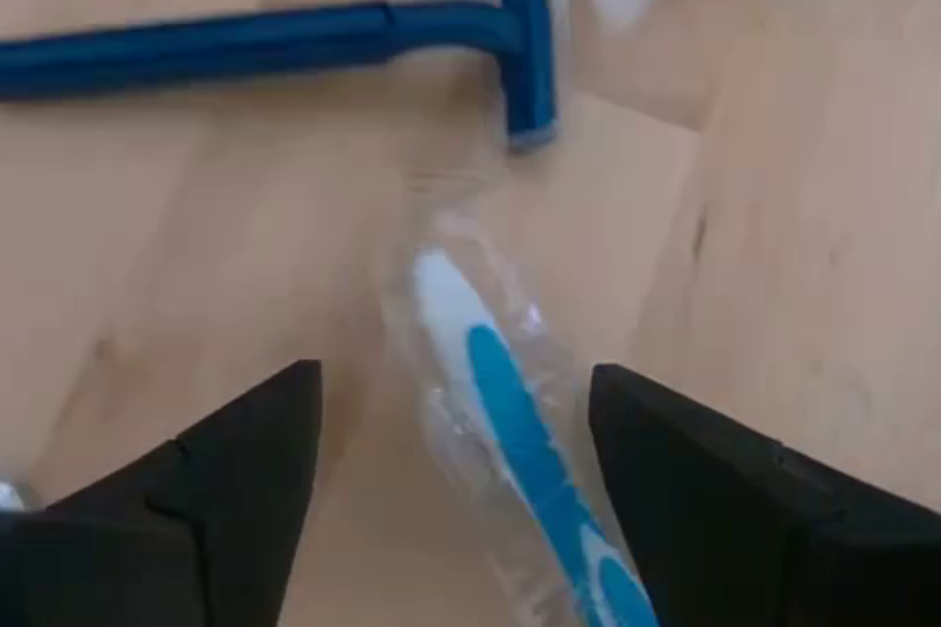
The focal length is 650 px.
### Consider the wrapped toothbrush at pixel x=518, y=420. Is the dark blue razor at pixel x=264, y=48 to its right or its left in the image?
left

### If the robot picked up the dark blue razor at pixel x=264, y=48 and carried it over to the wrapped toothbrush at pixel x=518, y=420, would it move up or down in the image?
down

